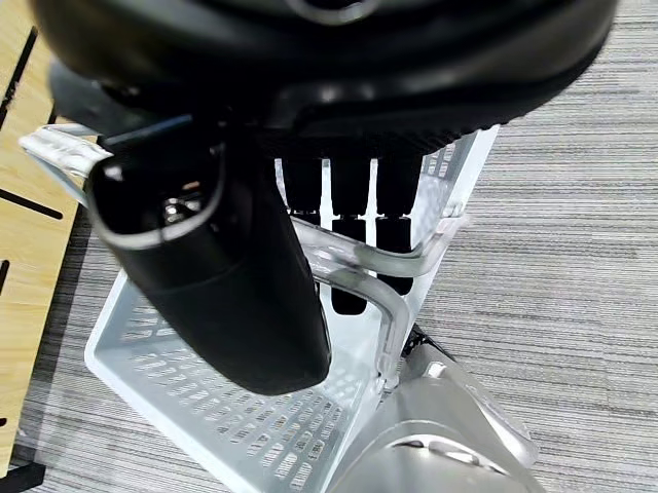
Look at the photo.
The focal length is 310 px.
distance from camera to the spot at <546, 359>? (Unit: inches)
21.5 in.
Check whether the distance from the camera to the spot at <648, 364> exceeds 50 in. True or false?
False.
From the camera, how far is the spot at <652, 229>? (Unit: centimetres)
55.8 cm.
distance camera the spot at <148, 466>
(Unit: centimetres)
65.8 cm.
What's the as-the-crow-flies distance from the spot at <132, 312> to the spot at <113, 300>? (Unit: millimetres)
21 mm.
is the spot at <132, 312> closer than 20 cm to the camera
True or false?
False.
